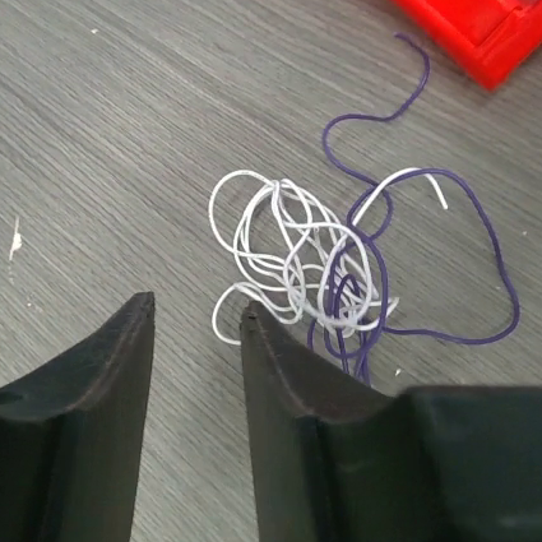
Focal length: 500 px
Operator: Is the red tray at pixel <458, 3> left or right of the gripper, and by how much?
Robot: 101mm right
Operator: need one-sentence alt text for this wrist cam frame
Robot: Two dark gripper fingers reach toward a tangle of white and purple cords on a grey surface, with part of a red plastic object in the top right corner.
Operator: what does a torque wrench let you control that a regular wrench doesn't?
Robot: How tightly a fastener is turned
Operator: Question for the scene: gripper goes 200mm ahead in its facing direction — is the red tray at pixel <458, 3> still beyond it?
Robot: no
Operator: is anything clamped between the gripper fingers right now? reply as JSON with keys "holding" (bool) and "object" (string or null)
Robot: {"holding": false, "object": null}
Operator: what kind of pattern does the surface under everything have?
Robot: It has a streaky, wood-grain-like pattern of fine lines.
